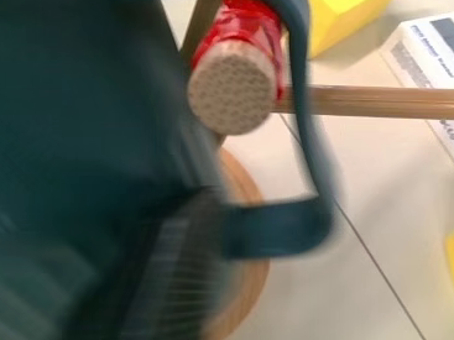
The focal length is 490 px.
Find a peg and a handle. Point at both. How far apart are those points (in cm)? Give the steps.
Peg: at (231, 92), depth ≈ 6.4 cm
Handle: at (276, 1), depth ≈ 7.1 cm
Offset across the image ≈ 1.6 cm
Depth offset = 7.1 - 6.4 = 0.7 cm
Straight-line distance = sqrt(offset across the image^2 + depth offset^2) = sqrt(1.6^2 + 0.7^2) = 1.7 cm
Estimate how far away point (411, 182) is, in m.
0.34
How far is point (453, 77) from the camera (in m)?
0.37
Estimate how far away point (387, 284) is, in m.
0.29
